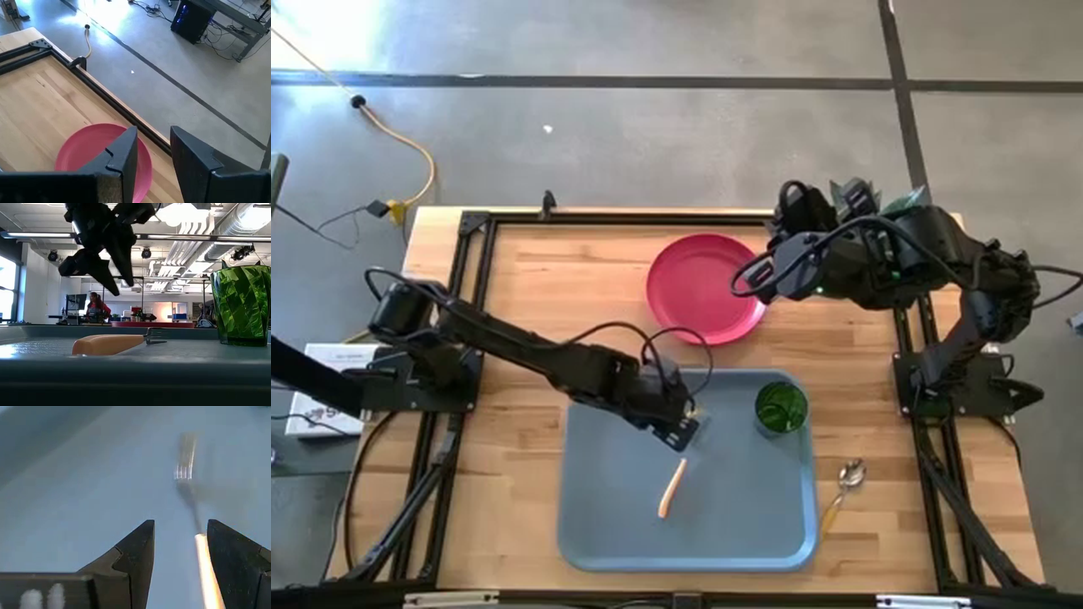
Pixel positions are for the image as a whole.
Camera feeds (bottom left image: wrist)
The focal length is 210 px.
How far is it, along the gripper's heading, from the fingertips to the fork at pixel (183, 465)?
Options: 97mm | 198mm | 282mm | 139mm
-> 97mm
